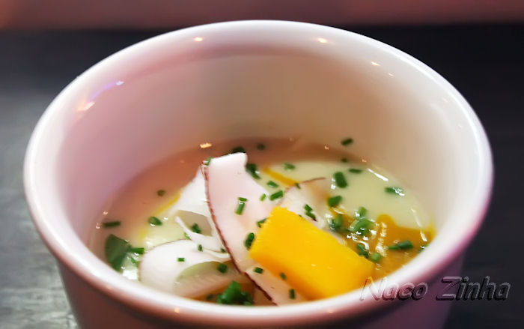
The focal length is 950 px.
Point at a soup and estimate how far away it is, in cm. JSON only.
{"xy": [260, 222], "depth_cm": 19.0}
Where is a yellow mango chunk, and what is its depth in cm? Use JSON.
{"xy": [308, 256], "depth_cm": 17.0}
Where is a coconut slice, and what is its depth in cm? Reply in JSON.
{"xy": [242, 223], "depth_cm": 18.9}
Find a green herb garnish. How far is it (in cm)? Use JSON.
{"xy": [116, 251], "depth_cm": 19.9}
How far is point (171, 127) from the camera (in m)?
0.222
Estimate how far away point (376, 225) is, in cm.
20.3
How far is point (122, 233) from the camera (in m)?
0.205
